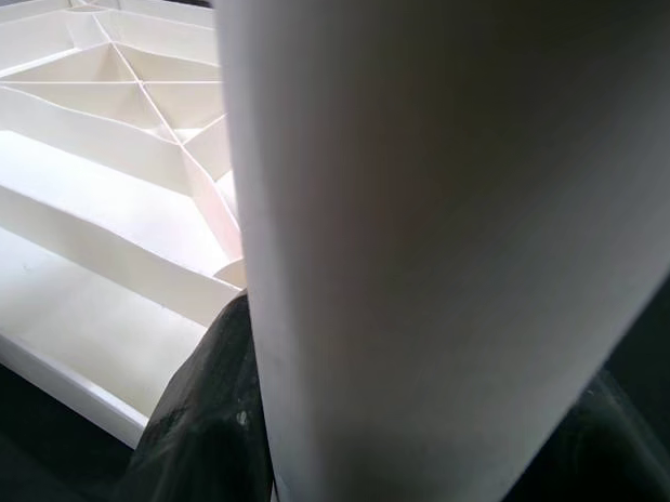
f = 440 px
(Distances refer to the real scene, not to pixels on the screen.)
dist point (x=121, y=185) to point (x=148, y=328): 3.8 inches
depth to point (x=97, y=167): 9.3 inches
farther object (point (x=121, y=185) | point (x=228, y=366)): point (x=121, y=185)
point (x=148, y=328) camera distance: 6.5 inches
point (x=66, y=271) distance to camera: 7.2 inches
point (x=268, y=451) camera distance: 2.6 inches
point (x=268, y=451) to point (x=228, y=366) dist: 0.6 inches
